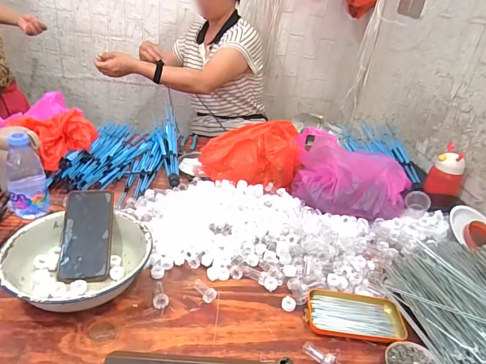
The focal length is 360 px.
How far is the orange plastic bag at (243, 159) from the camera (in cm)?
88.8
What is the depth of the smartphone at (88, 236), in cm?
60.3
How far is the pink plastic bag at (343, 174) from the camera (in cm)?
83.0
